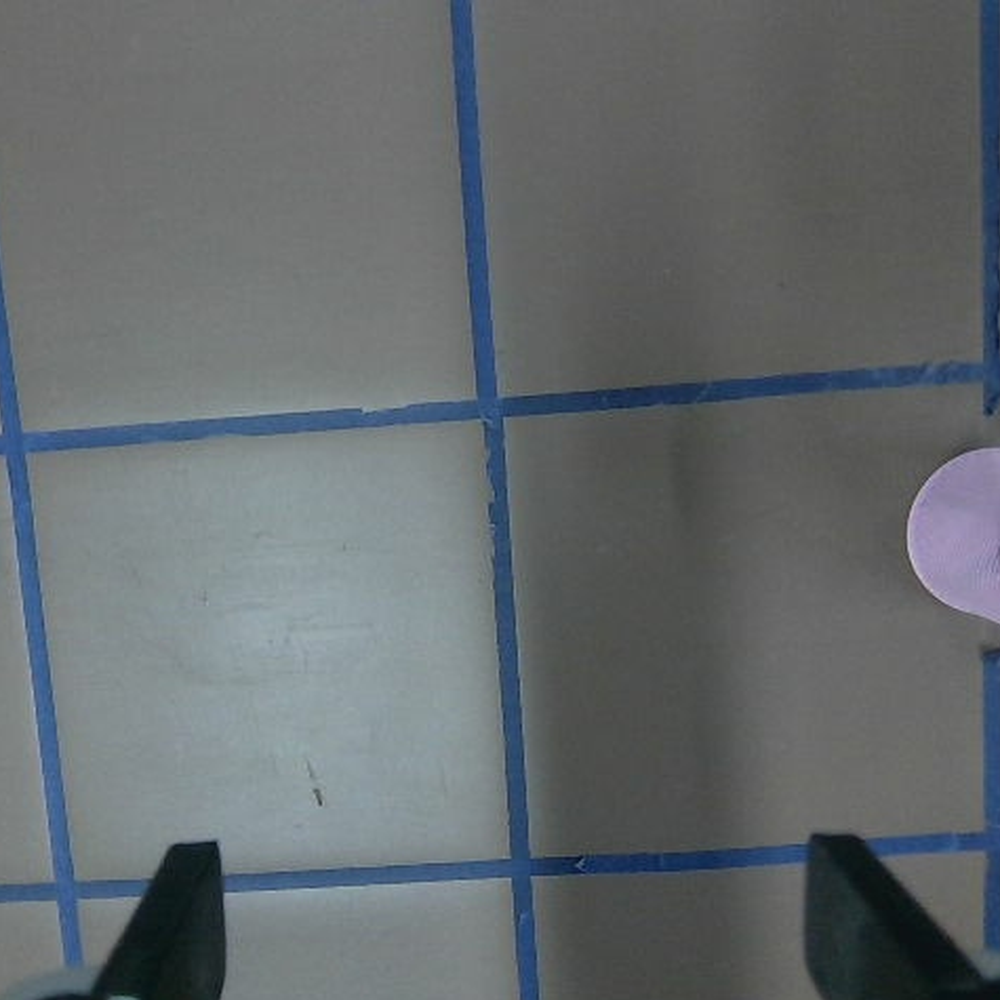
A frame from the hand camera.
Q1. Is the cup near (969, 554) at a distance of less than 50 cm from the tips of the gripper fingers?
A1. yes

